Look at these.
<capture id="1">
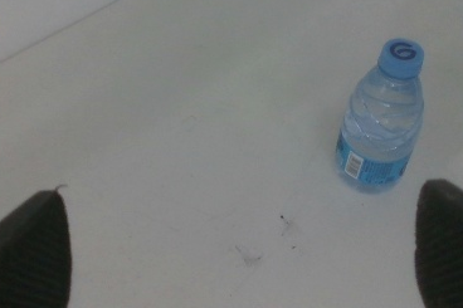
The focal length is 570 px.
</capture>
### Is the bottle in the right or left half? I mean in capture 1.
Right

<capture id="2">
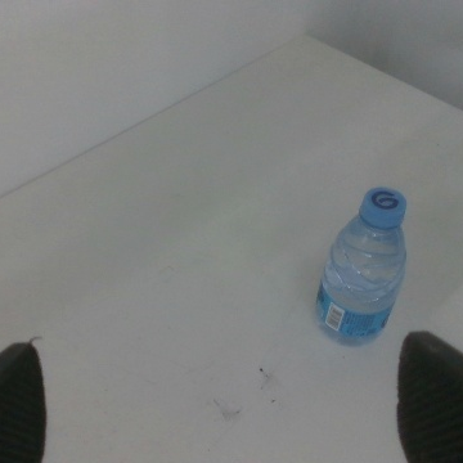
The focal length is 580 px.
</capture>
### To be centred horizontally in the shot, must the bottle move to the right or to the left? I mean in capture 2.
Left

